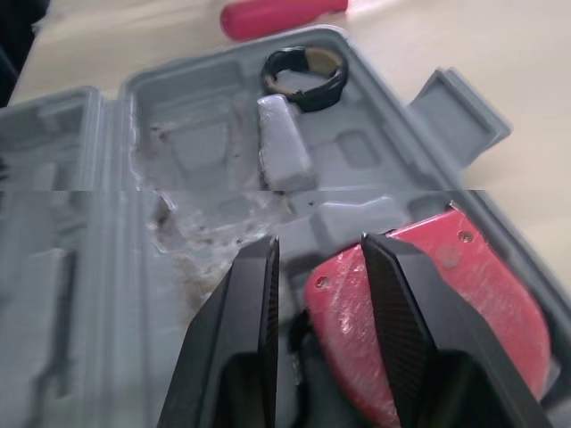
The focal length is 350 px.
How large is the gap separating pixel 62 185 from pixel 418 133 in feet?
0.586

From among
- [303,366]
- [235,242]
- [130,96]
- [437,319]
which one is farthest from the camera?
[130,96]

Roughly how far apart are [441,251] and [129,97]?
0.168 metres

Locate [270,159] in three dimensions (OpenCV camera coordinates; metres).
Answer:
(-0.007, -0.025, 0.159)

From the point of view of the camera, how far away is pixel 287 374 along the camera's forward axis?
0.355 feet

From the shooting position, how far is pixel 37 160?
0.633ft

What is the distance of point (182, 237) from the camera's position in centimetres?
14.4

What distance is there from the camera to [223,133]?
189mm

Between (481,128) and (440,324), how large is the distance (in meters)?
0.107

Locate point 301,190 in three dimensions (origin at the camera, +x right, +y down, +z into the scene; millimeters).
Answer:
(6, -11, 155)

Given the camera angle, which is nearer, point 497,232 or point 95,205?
point 497,232

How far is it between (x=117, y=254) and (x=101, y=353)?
0.120ft

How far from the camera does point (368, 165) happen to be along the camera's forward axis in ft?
0.546

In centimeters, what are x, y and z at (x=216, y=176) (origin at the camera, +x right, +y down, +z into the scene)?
(-3.5, -1.9, 17.3)

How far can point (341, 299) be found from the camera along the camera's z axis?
4.18 inches

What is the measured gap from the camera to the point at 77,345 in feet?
0.376

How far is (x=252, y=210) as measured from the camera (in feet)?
0.511

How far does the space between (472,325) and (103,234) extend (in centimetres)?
13.1

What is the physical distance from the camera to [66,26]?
12.64 inches

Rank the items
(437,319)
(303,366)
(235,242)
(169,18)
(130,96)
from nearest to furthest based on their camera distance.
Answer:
1. (437,319)
2. (303,366)
3. (235,242)
4. (130,96)
5. (169,18)

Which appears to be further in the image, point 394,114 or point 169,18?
point 169,18

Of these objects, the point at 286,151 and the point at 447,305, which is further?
the point at 286,151

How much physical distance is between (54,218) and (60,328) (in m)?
0.063
